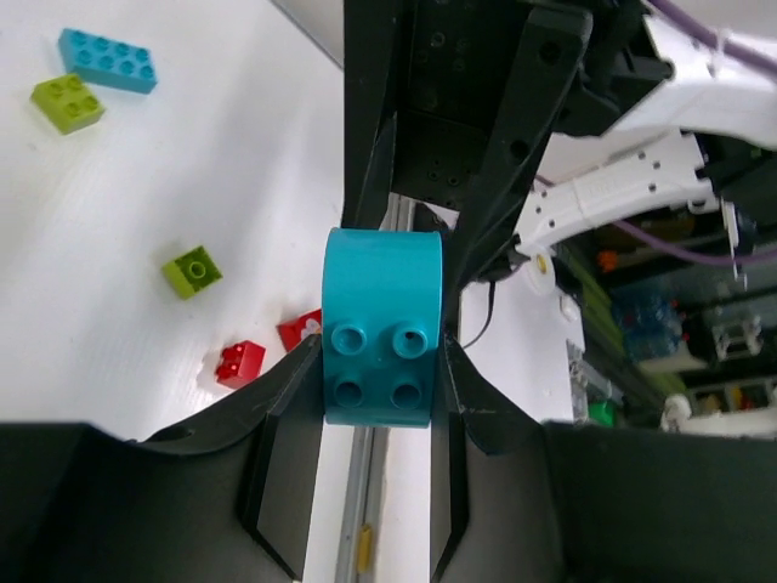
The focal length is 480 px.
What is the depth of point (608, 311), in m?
4.089
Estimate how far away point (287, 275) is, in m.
0.475
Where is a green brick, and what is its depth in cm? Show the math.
Location: (68, 103)
Endpoints: (48, 118), (85, 88)
Span in the image = √((85 − 48)² + (118 − 88)²) = 48 px
Actual span ≈ 3.4 cm
Depth = focal length × actual span ÷ span in the image = 480 × 3.4 ÷ 48 = 34.0 cm
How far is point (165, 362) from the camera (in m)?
0.360
